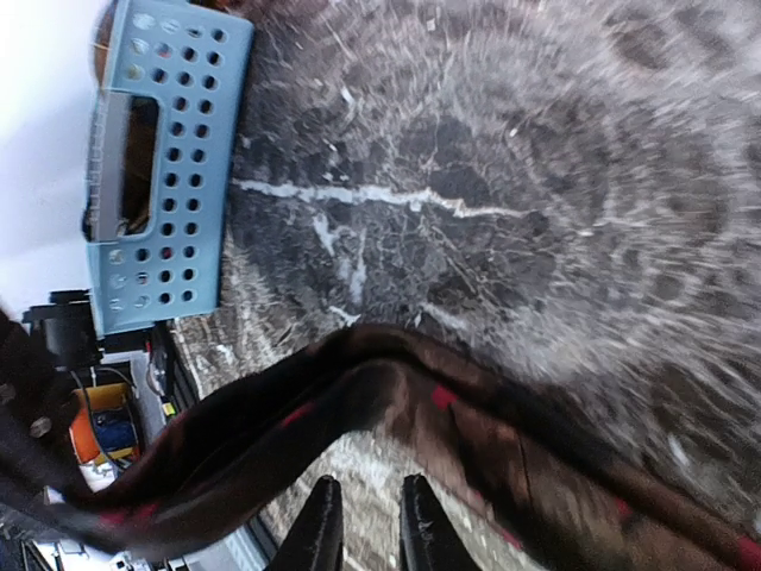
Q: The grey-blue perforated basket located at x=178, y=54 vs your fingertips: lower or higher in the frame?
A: higher
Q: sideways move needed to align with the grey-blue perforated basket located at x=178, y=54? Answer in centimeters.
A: 10.6 left
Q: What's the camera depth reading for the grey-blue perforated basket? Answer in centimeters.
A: 18.3
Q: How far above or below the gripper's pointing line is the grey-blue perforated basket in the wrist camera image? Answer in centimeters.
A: 12.4 up
